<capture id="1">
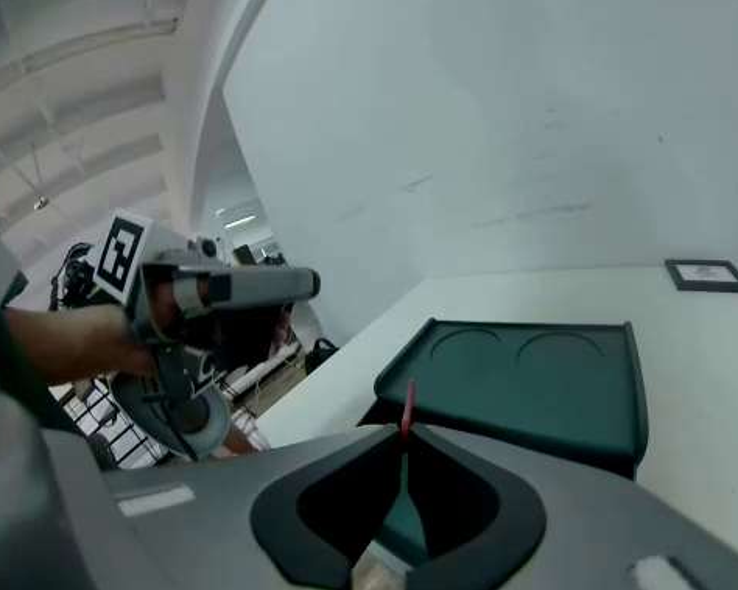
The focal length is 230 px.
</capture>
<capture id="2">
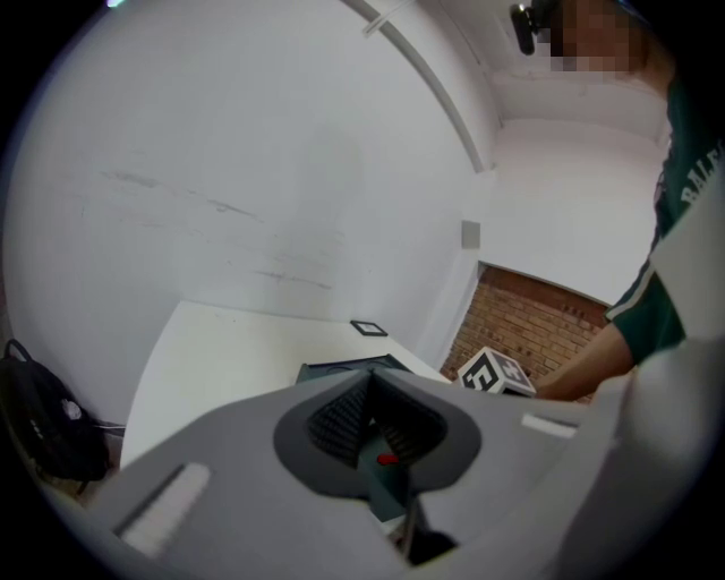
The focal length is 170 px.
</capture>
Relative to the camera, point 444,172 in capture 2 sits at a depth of 828 millimeters.
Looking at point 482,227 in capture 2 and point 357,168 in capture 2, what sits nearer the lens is point 357,168 in capture 2.
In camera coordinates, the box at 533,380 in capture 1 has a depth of 165 millimeters.
